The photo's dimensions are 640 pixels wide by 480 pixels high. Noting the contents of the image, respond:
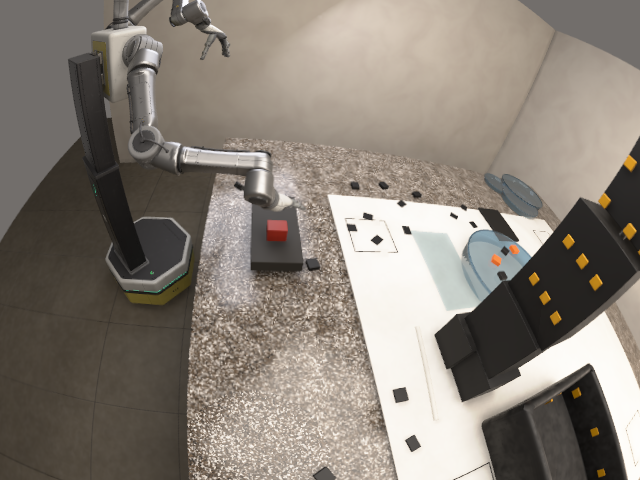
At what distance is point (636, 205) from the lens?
0.328 meters

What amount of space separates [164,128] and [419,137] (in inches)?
100.11

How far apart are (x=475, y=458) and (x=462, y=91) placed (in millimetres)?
2970

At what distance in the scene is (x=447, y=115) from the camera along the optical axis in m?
2.589

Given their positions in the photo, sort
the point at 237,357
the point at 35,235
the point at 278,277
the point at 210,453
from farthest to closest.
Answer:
the point at 35,235, the point at 278,277, the point at 237,357, the point at 210,453

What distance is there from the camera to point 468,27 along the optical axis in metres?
1.879

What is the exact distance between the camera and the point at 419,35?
1955 millimetres

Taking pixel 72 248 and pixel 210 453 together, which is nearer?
pixel 210 453

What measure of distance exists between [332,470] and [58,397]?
1.542m

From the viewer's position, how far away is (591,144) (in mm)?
1725

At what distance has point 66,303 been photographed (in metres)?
1.323

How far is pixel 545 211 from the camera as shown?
1.998 meters

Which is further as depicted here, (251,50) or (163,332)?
(251,50)

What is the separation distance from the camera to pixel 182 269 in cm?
150.5

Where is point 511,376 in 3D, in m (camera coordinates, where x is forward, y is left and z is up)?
(0.692, -0.604, -0.430)

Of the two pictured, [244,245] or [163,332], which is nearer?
[244,245]

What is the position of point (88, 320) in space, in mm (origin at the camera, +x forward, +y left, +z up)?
(1311, 1422, -495)

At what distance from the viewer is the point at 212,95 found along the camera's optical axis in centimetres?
214.3

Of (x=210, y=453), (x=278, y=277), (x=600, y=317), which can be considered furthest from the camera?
(x=600, y=317)

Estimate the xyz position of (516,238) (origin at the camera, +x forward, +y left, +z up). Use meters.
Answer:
(1.489, -1.216, 0.009)

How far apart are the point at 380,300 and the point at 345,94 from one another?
2.024m

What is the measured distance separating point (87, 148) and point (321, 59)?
6.274 feet

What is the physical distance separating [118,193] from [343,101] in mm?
2032
